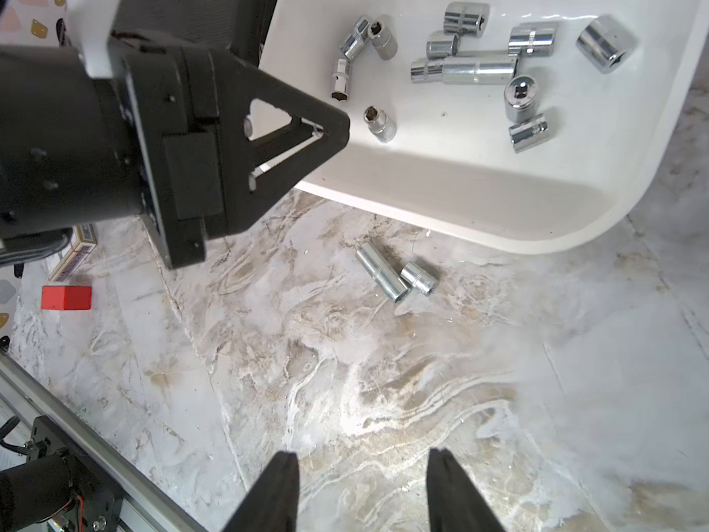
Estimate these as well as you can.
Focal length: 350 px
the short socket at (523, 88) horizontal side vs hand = Right.
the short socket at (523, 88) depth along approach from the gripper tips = 17.8 centimetres.
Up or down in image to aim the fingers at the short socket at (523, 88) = Up.
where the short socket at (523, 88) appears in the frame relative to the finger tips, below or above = Above.
